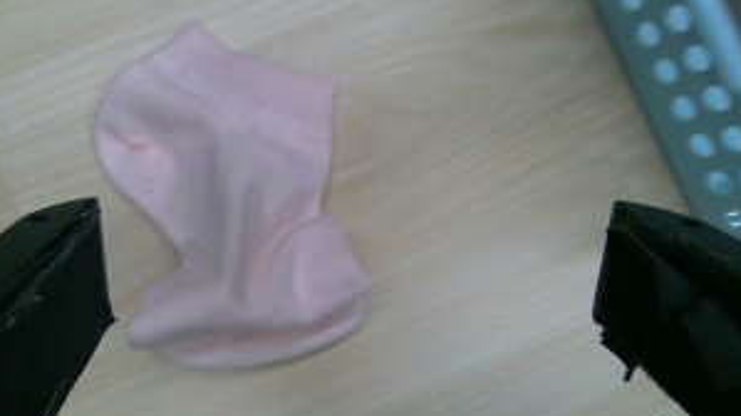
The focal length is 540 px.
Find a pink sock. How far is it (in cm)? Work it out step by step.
Pixel: (236, 204)
Edge pixels: (198, 26), (258, 365)
Apparent size = sqrt((258 - 198)^2 + (365 - 26)^2) = 344 px
Real size: about 13.7 cm
Depth = focal length * real size / apparent size = 540 * 13.7 / 344 = 21.5 cm
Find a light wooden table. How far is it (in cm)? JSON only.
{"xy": [469, 18], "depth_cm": 22.0}
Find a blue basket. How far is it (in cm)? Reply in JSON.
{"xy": [702, 82], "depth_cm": 18.3}
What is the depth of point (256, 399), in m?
0.209
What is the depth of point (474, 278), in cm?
21.5
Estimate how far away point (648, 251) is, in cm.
8.2
